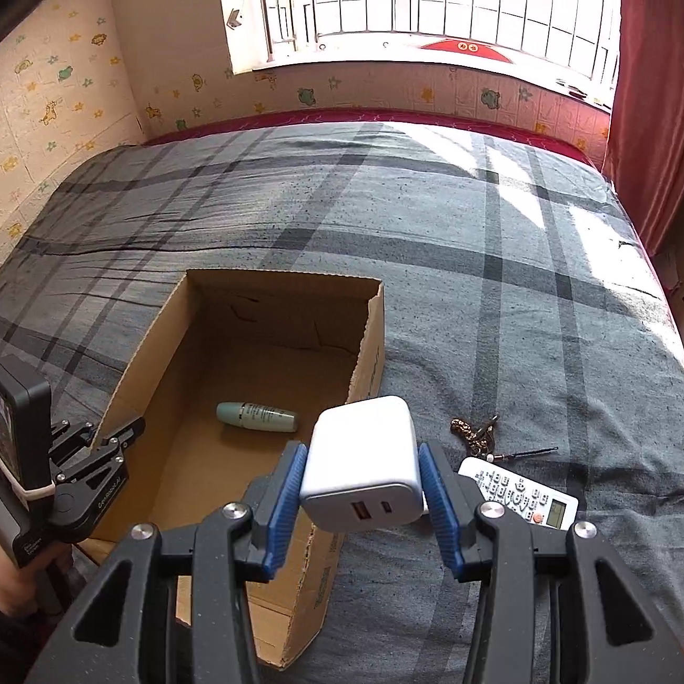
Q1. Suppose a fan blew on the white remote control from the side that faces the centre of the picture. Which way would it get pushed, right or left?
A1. right

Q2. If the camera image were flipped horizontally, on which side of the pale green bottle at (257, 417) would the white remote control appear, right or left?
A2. left

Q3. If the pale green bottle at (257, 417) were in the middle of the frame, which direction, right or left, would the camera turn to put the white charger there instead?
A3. right

